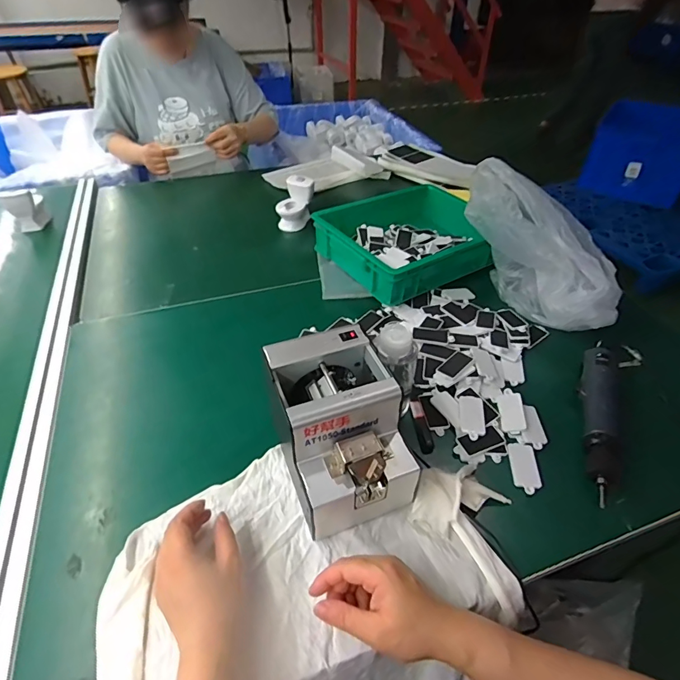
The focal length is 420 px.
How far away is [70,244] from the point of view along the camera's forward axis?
0.924m

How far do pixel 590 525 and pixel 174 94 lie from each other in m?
1.380

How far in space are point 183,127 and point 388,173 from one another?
2.002 feet

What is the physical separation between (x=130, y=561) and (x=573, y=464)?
1.745 feet

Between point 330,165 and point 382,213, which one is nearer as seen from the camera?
point 382,213

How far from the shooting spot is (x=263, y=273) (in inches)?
36.21

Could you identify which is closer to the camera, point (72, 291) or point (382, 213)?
point (72, 291)

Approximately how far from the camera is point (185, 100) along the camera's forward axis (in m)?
1.206

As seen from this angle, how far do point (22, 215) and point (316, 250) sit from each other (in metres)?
0.649

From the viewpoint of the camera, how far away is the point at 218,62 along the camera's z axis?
121.3cm

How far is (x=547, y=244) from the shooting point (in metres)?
0.661

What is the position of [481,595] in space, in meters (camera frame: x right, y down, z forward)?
(0.145, 0.262, 0.434)

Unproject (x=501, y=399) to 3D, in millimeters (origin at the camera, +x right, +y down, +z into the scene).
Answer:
(232, 86, 609)

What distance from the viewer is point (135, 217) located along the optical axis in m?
1.217

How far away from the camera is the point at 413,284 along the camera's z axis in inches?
30.25

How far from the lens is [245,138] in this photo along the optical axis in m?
1.203

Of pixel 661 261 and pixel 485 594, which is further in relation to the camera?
pixel 661 261

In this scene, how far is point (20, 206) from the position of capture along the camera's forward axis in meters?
0.915

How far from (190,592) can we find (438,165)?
46.36 inches

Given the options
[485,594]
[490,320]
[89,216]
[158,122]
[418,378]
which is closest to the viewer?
[485,594]

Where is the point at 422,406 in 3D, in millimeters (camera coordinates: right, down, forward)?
(118, 95, 603)

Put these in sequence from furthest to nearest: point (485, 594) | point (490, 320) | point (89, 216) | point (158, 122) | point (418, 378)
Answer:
point (158, 122) > point (89, 216) > point (490, 320) > point (418, 378) > point (485, 594)

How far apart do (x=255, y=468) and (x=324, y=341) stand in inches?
7.31
